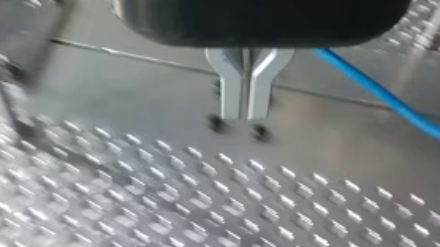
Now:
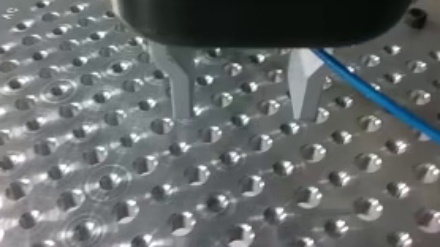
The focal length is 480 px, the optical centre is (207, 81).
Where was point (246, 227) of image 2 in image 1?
out of view
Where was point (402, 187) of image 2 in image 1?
out of view
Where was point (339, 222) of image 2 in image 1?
out of view
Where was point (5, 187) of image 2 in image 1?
out of view
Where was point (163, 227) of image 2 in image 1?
out of view
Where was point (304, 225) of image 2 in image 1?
out of view
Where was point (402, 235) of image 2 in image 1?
out of view
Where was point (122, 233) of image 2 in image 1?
out of view
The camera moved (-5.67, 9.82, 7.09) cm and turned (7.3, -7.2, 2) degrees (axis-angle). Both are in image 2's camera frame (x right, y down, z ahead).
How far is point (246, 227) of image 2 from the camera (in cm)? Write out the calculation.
Match in image 1: out of view, so can't triangulate
Depth: about 16.1 cm
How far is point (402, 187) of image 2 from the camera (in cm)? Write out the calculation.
Match in image 1: out of view, so can't triangulate
Depth: about 17.2 cm
